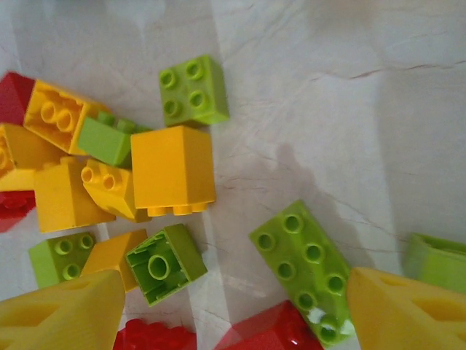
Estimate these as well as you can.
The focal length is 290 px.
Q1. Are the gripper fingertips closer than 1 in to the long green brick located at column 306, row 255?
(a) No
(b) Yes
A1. a

